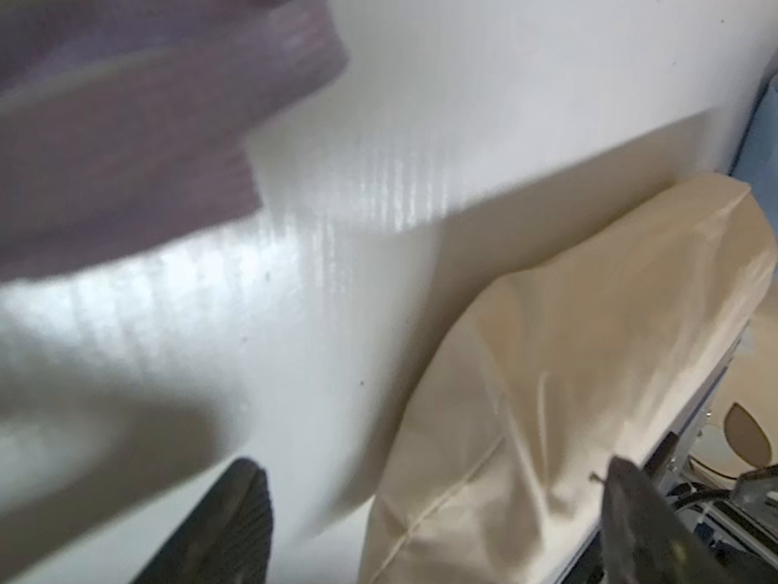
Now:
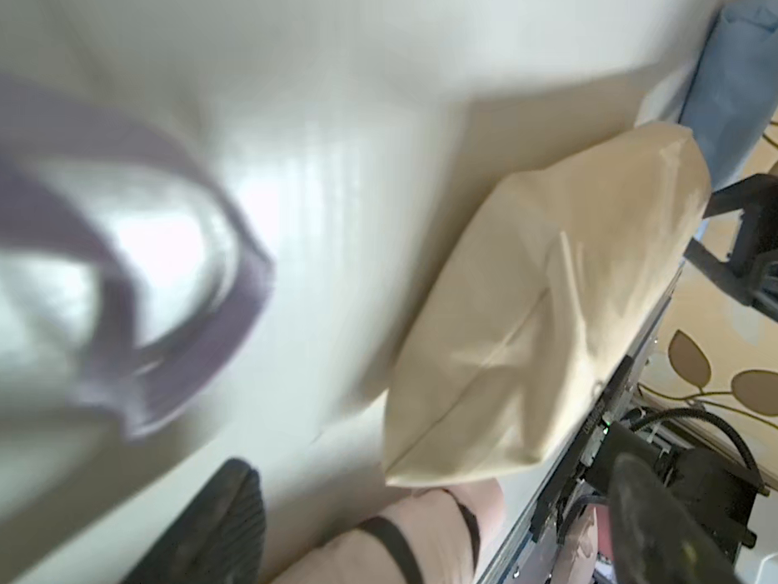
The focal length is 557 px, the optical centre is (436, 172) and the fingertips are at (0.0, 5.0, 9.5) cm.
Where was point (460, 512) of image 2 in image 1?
out of view
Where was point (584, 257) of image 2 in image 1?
[550, 403]
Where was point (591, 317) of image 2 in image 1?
[556, 472]
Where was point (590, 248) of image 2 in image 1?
[568, 382]
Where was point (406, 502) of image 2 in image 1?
out of view
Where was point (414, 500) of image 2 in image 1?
out of view
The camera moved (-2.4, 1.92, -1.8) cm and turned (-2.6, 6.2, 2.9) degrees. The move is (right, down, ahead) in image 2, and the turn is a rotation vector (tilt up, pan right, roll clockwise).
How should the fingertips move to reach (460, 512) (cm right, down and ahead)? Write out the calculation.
In image 1: out of view, so can't triangulate
Estimated depth ≈ 16.5 cm
Right of the camera ≈ 0.7 cm
Down from the camera ≈ 9.4 cm
From the fingertips = (right, down, depth) - fingertips = (0.7, 9.4, 16.5) - (0.0, 5.0, 9.5) = (0.7, 4.4, 7.0) cm
Between the fingers? no
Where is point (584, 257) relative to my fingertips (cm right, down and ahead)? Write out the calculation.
In image 1: (550, 403)
Lens distortion: small
Corrected for the turn = (550, 403) rotated by (2.6, -6.2, -2.9) degrees = (497, 366)
Disparity in y = 366 - 257 = 109 px
Pixels from centre = 366 - 172 = 194 px
Depth = (focal length × move down - pixels from centre × move ahead) / disparity = (557 × 1.92 - 194 × (-1.8)) / 109 = (1069.44 - (-349.2)) / 109 = 1418.64 / 109 = 13.0 cm
Right of the camera = (x - centre x) × depth / focal length = (584 - 436) × 13.0 / 557 = 3.5 cm
Down from the camera = (y - centre y) × depth / focal length = (257 - 172) × 13.0 / 557 = 2.0 cm
From the fingertips = (right, down, depth) - fingertips = (3.5, 2.0, 13.0) - (0.0, 5.0, 9.5) = (3.5, -3.0, 3.5) cm
Between the fingers? no
